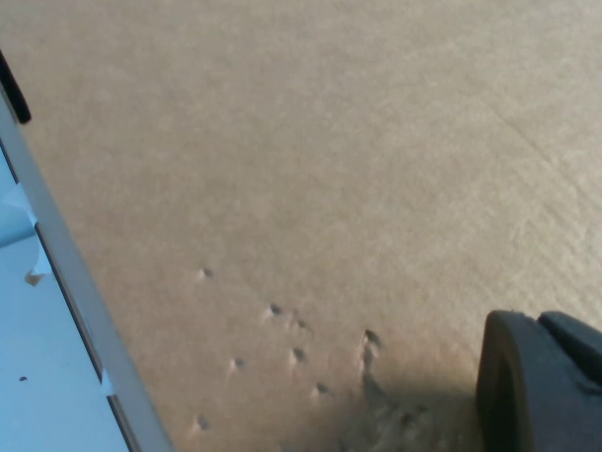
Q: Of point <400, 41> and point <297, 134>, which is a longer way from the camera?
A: point <400, 41>
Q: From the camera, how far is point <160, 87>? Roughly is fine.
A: about 6 in
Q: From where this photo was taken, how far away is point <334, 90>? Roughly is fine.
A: about 6 in
